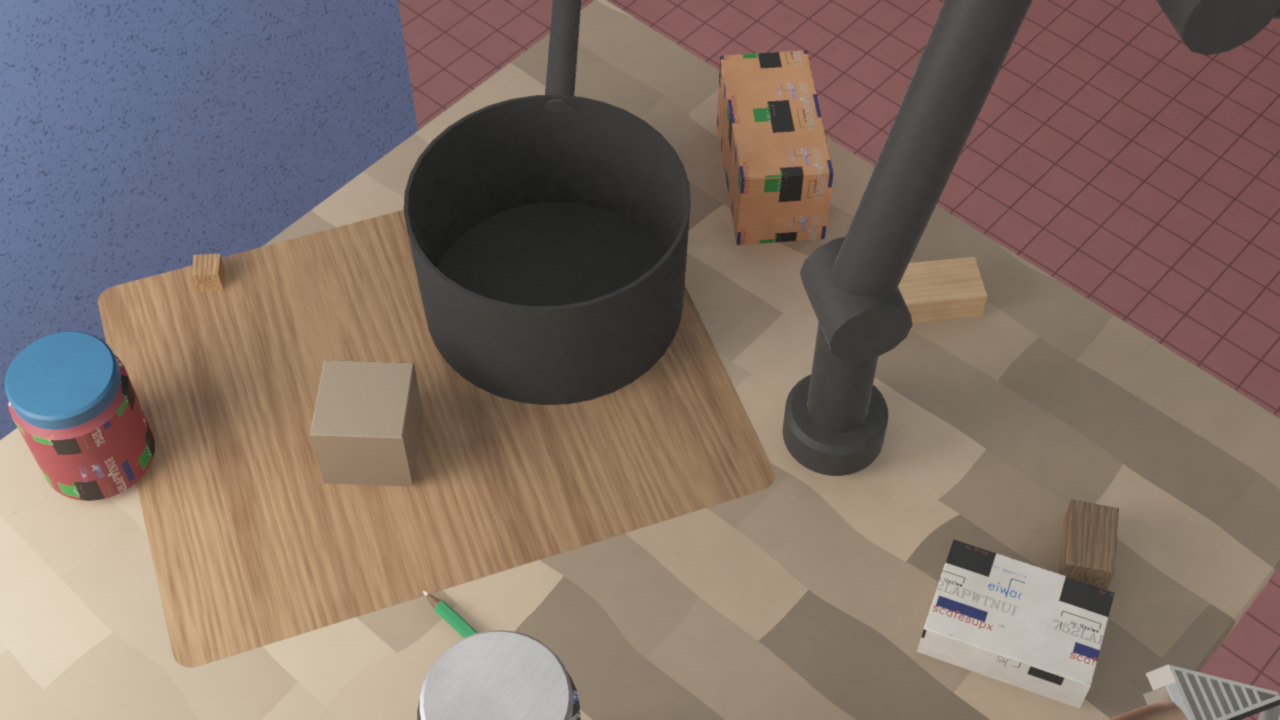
Prompt: Guess how far the box near (1017,623) is from the lens. I need it in centimetres. A rough figure will do.
Response: 106 centimeters

Prompt: Length of the straight line joining the spot at pixel (652,17) and the spot at pixel (839,455), in centimetres? A rough figure will do.
Response: 153 centimeters

Prompt: What depth would a depth sensor at the camera report for the block near (1089,543), in centimetres? A rough figure will do.
Response: 110 centimeters

Prompt: Estimate the camera's range to the spot at pixel (53,553). I need it in centimetres. A rough figure will do.
Response: 113 centimeters

Prompt: Estimate how far from the lens the spot at pixel (1070,565) is. I need it in centimetres. A rough figure will do.
Response: 109 centimeters

Prompt: Which is farther away in this picture, the spot at pixel (1241,162) or the spot at pixel (839,455)?
Response: the spot at pixel (1241,162)

Prompt: Tell me the distance between the camera and the spot at pixel (1045,299). I need it in centimetres. A rough figure will do.
Response: 125 centimeters

